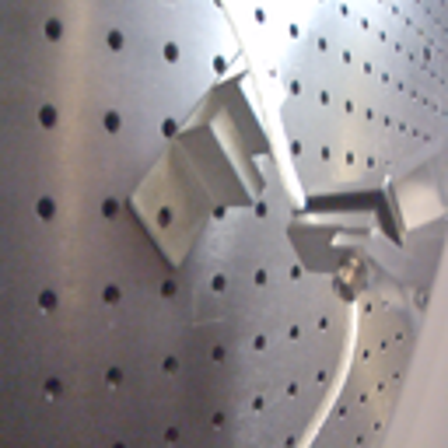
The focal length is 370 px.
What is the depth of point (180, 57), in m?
0.15
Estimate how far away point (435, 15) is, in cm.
31.9
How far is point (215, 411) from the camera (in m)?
0.17
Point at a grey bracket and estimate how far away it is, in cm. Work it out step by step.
Pixel: (208, 162)
Edges: (172, 138), (251, 202)
Apparent size = sqrt((251 - 172)**2 + (202 - 138)**2) = 102 px
Physical size ~ 3.8 cm
Depth = focal length * physical size / apparent size = 370 * 3.8 / 102 = 13.8 cm
